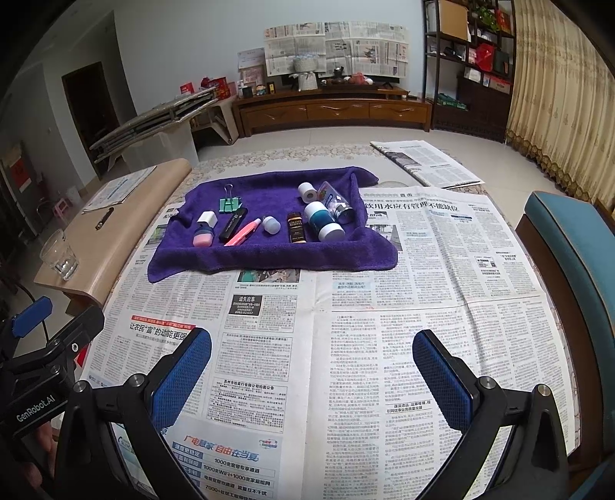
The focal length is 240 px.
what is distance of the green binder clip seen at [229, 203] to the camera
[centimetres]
about 42.3 cm
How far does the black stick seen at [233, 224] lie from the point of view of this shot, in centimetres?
about 38.4 cm
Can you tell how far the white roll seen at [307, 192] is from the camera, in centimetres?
about 40.1 cm
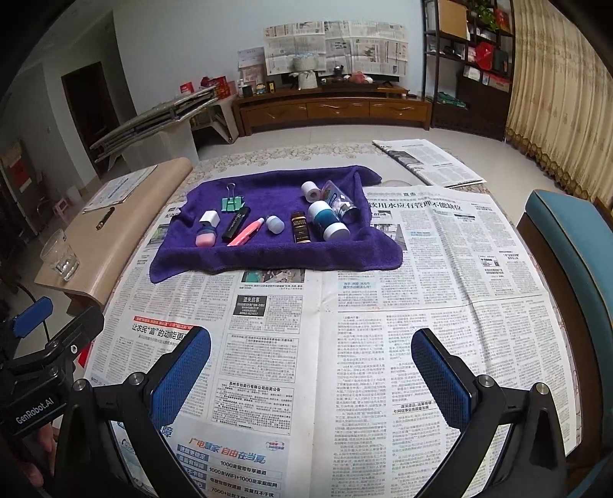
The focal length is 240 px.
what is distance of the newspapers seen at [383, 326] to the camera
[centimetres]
about 25.8 cm
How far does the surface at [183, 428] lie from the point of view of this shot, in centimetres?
about 18.9 cm
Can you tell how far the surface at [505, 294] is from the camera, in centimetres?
about 25.5 cm
